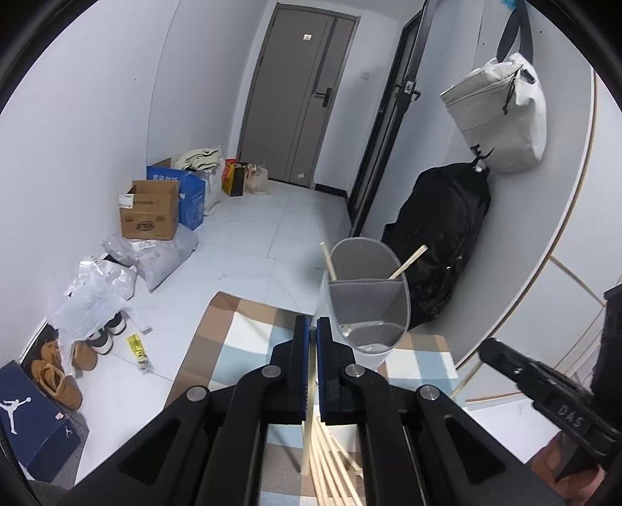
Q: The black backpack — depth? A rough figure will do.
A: 0.44 metres.
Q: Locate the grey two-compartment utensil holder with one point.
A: (367, 308)
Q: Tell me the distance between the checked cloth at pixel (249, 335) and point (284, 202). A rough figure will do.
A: 1.75 metres.
